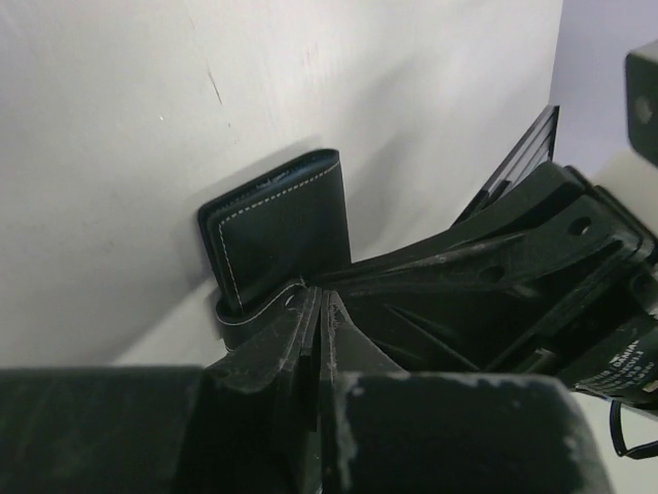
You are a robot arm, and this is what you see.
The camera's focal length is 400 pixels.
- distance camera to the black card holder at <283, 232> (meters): 0.169
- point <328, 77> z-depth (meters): 0.187
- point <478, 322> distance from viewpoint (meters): 0.171
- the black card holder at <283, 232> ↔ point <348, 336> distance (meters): 0.083
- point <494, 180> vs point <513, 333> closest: point <513, 333>
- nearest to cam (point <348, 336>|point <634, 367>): point <348, 336>
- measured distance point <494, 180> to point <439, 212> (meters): 0.137
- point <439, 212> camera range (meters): 0.339
